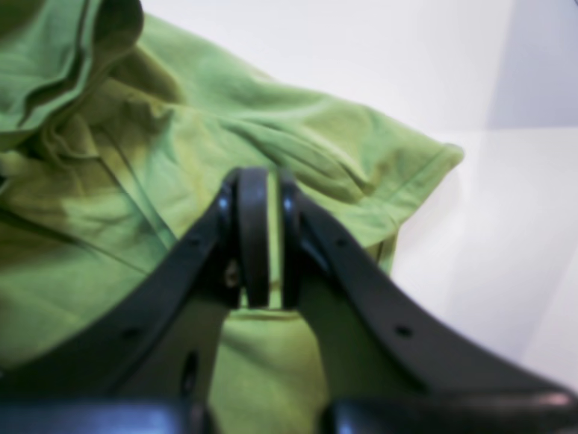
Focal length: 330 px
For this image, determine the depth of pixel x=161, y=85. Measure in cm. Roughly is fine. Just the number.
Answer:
19
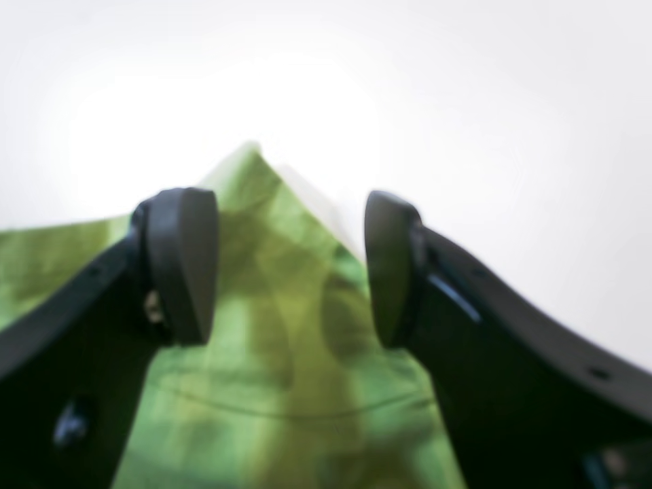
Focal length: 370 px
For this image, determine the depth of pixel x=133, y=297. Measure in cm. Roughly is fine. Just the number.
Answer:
8
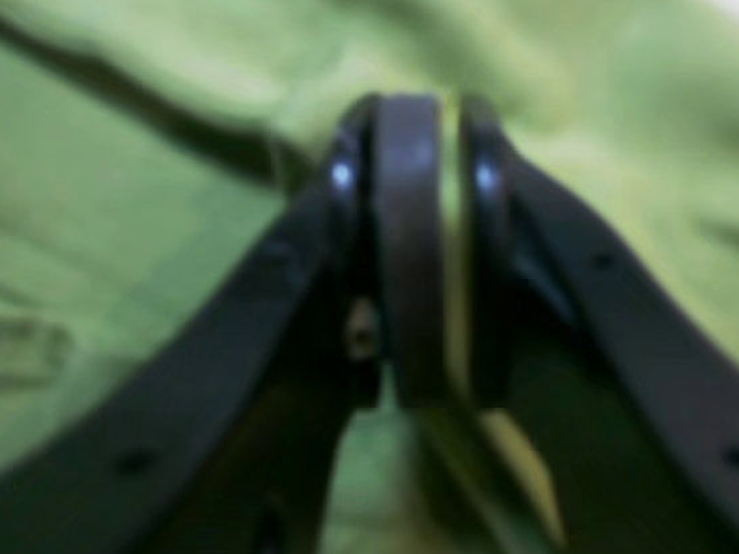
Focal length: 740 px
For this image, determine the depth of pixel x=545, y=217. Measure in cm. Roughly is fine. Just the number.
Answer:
9
